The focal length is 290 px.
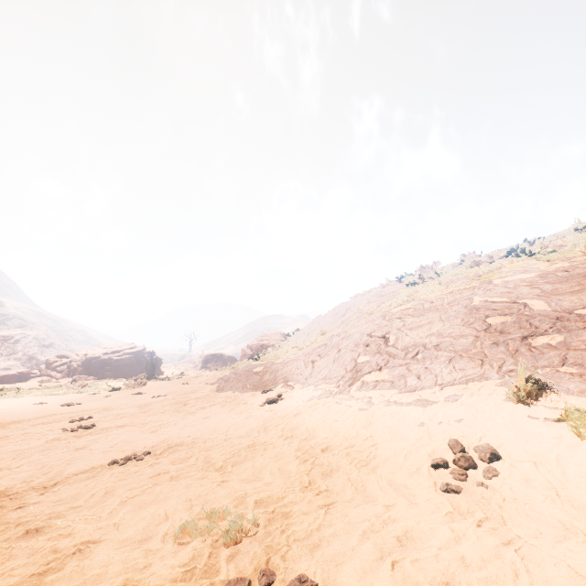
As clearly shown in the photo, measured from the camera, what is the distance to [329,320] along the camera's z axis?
1617 cm

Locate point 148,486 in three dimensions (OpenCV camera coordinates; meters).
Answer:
(-1.68, 2.26, 3.41)

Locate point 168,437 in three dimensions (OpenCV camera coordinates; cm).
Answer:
(-248, 286, 582)

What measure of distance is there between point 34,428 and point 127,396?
5.89 metres

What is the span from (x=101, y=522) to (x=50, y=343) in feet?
276

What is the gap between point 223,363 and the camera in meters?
53.0

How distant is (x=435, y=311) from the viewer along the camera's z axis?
25.7ft

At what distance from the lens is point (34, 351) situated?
202 ft

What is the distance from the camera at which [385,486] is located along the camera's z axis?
116 inches

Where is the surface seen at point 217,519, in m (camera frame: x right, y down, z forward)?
(-0.67, 2.02, 2.61)

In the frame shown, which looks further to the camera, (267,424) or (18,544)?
(267,424)

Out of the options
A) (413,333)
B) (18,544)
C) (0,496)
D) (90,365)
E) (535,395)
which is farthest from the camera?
(90,365)

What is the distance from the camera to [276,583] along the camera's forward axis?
6.10 ft

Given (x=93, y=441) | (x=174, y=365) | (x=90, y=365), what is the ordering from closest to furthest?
(x=93, y=441) < (x=90, y=365) < (x=174, y=365)

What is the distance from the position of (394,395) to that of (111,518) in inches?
175

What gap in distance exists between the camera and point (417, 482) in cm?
291

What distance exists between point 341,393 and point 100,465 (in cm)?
444

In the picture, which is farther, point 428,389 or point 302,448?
point 428,389

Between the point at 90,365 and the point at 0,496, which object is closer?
the point at 0,496

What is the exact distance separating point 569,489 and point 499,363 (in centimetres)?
295

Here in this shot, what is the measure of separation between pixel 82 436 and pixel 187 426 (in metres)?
2.09

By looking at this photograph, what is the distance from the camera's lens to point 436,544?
208 cm

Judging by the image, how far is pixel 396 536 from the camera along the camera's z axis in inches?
86.8
